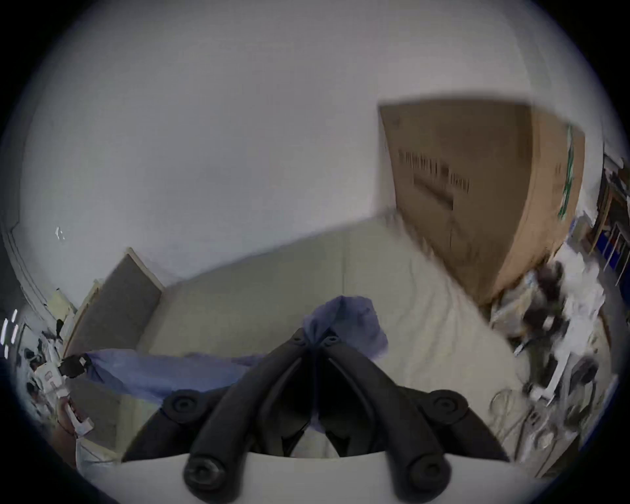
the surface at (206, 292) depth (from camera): 760 mm.
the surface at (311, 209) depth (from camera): 788 mm.
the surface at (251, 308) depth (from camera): 604 mm.
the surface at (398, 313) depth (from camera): 430 mm.
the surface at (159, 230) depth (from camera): 749 mm.
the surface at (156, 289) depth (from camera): 914 mm.
